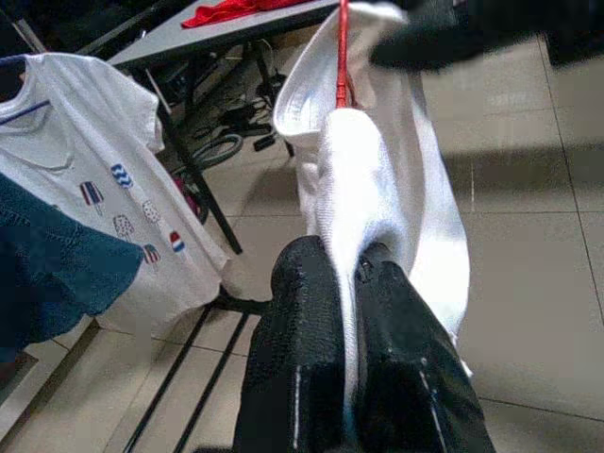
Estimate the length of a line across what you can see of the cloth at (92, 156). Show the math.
Actual span ~ 58.9 cm
Edge pixels: (28, 56), (190, 307)
Apparent span = sqrt((190 - 28)**2 + (307 - 56)**2) = 299 px
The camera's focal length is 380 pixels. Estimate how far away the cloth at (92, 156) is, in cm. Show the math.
Distance = focal length * actual span / apparent span = 380 * 58.9 / 299 = 74.9 cm
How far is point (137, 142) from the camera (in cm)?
72.1
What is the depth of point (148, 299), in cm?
87.8
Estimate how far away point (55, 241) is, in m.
0.580
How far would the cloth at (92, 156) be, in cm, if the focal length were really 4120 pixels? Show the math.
Distance = focal length * actual span / apparent span = 4120 * 58.9 / 299 = 811.6 cm
